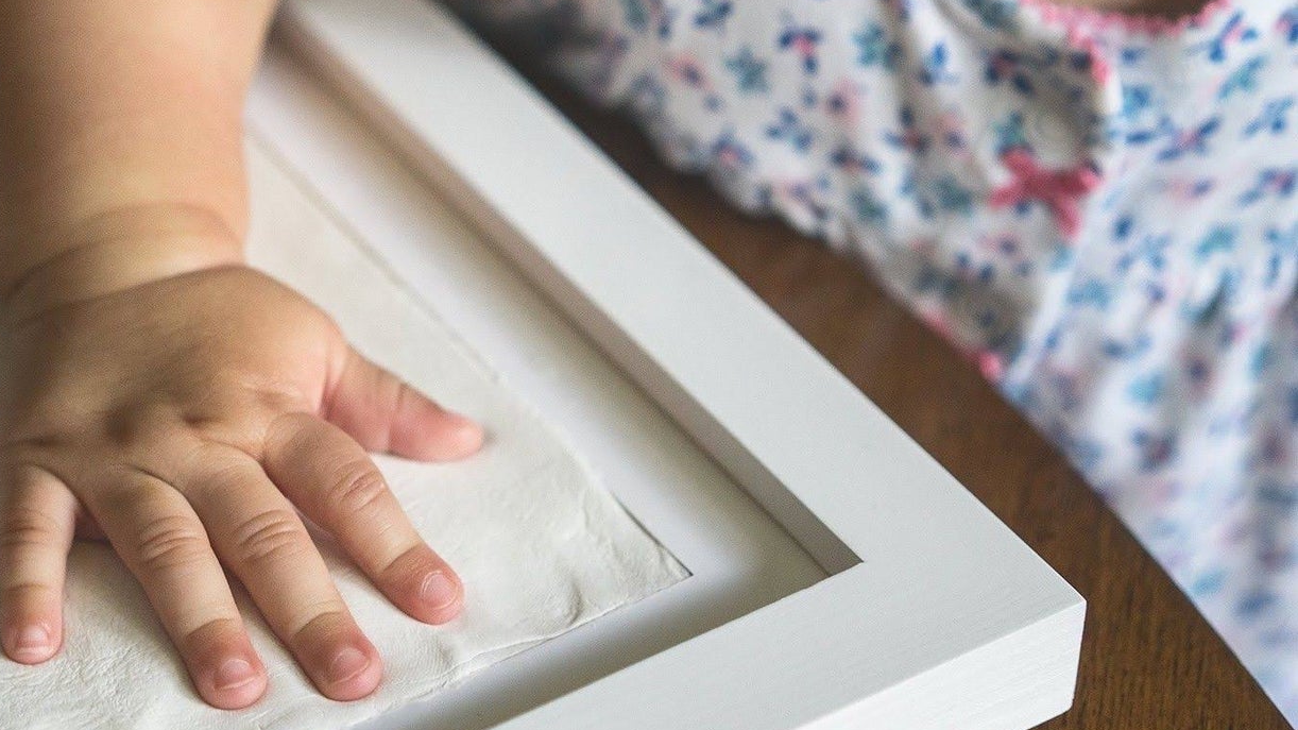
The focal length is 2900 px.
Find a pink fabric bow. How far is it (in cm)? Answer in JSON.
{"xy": [1046, 187], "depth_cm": 66.3}
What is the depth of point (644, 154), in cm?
68.1
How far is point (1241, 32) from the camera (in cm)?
63.1
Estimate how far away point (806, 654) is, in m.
0.496
